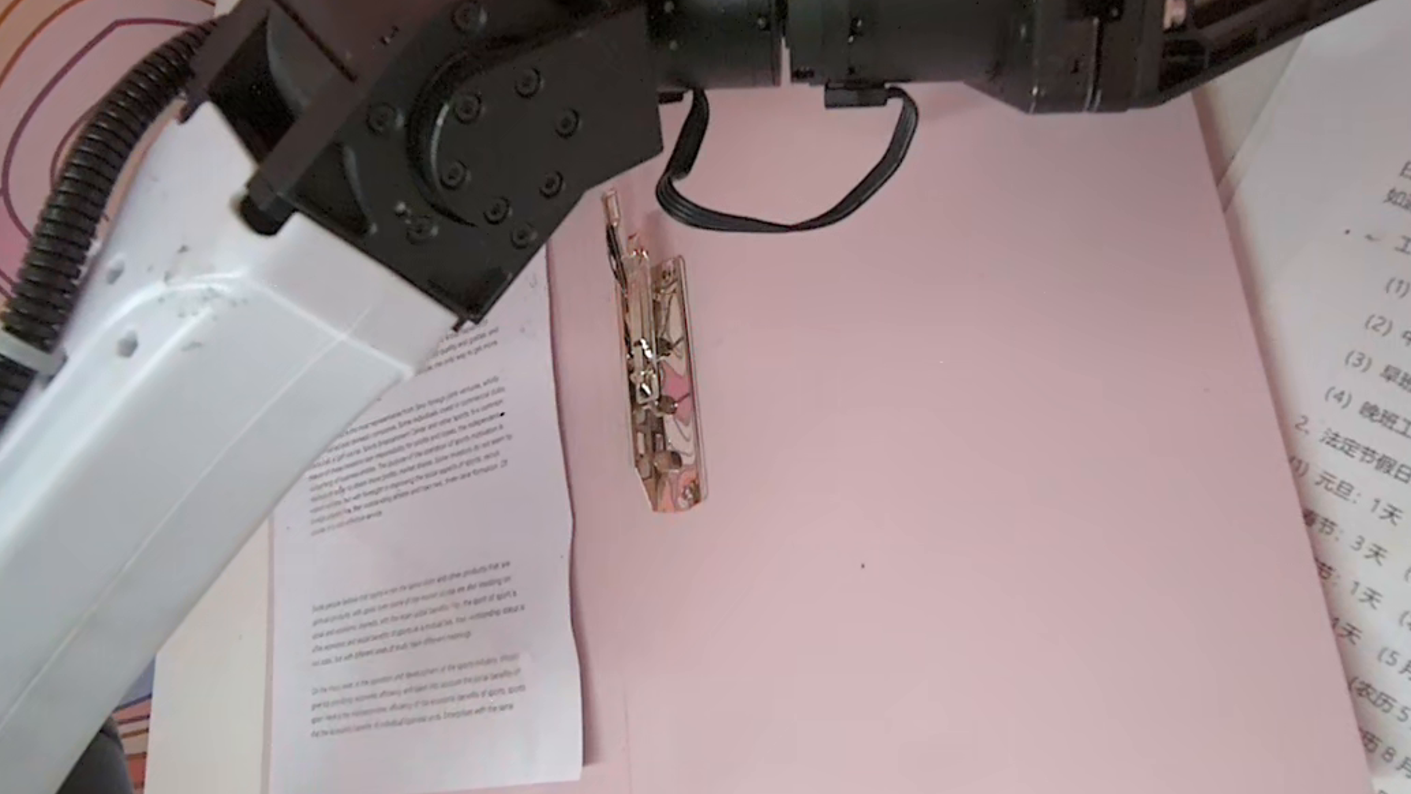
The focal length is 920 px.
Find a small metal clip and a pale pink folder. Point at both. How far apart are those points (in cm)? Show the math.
Small metal clip: at (647, 287), depth ~ 40.3 cm
Pale pink folder: at (983, 600), depth ~ 29.2 cm
Offset in the image plane ~ 15.7 cm
Depth offset = 40.3 - 29.2 = 11.1 cm
Distance = sqrt(offset in the image plane**2 + depth offset**2) = sqrt(15.7**2 + 11.1**2) = 19.2 cm
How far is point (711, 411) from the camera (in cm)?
37.3
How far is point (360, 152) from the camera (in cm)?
18.5
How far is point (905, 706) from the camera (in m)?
0.30
